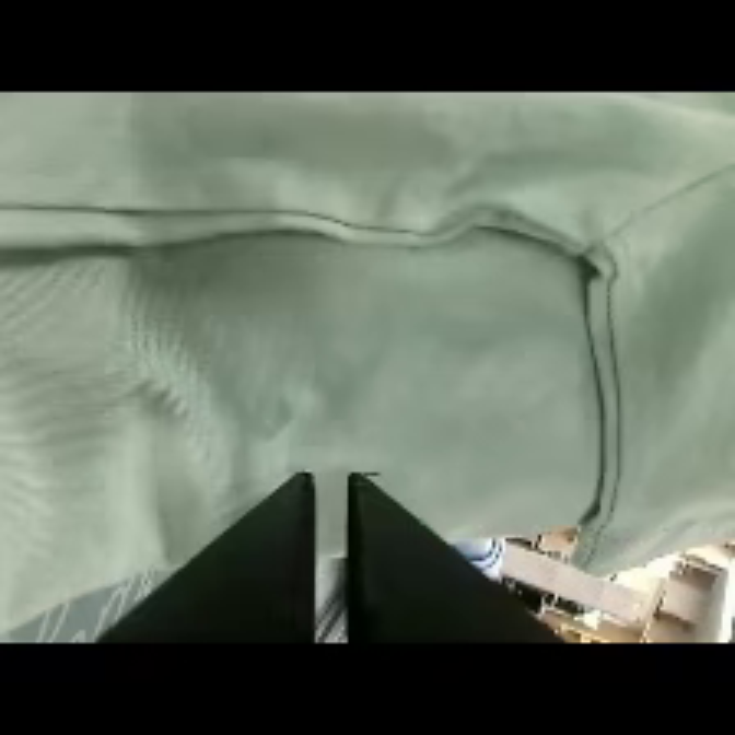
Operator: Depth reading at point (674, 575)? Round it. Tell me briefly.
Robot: That's 10 ft.
